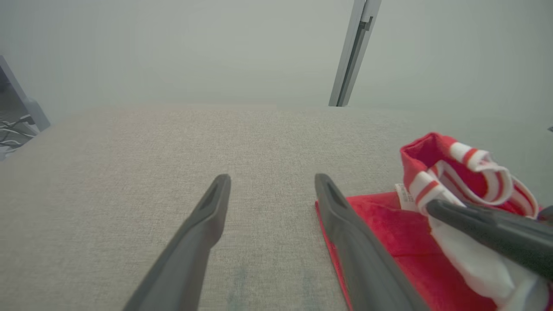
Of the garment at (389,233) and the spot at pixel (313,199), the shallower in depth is the garment at (389,233).
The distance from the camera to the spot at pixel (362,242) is 2.7 in.
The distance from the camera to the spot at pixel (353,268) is 2.5 in.
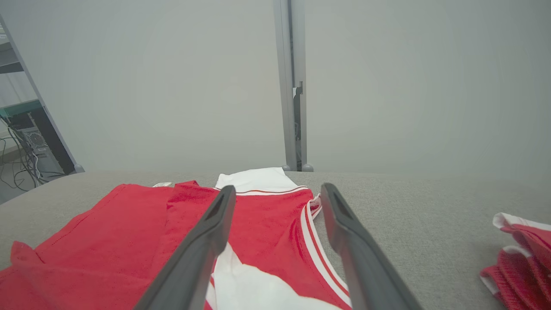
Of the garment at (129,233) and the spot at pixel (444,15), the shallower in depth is the garment at (129,233).
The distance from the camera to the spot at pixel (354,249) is 2.8 in.
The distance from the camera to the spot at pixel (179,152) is 31.3 in.
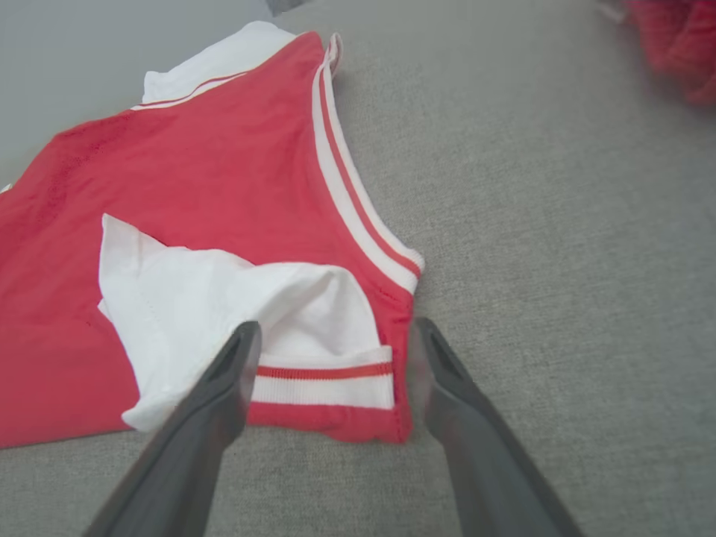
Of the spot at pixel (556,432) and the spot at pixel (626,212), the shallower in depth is the spot at pixel (556,432).
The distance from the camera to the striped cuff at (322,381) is 4.8 in.
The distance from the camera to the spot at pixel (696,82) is 5.6 in.
